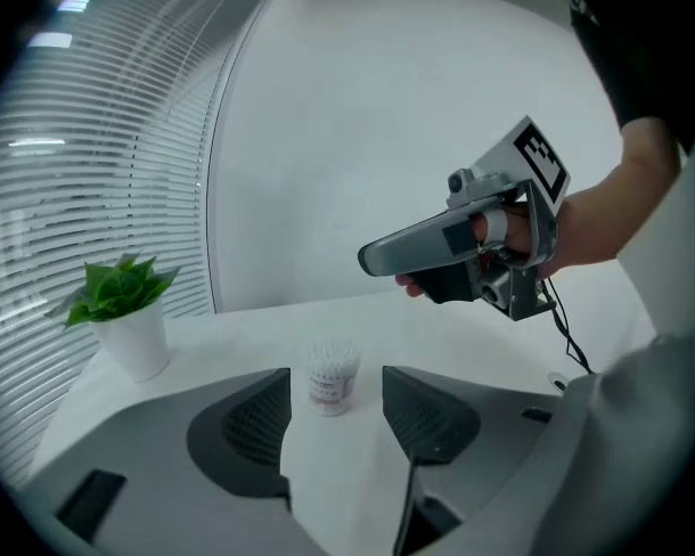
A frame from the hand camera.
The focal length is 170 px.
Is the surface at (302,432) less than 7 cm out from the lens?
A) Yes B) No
B
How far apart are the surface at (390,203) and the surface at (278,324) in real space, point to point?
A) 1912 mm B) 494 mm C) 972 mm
B
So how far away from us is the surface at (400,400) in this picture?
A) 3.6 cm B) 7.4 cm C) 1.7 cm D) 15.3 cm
B
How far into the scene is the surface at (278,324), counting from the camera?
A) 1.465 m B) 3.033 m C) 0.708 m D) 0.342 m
D
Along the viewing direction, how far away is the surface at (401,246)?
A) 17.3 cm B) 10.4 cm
B
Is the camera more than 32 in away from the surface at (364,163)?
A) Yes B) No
B
